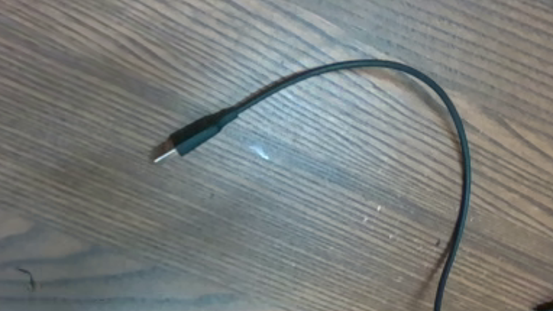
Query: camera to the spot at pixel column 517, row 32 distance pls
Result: Depth: 0.292m.
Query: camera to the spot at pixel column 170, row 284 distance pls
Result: Depth: 0.263m.
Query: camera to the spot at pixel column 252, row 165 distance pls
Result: Depth: 0.267m.
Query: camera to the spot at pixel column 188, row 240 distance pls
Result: Depth: 0.263m.
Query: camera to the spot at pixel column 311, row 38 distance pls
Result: Depth: 0.269m.
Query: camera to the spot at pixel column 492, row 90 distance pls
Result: Depth: 0.292m.
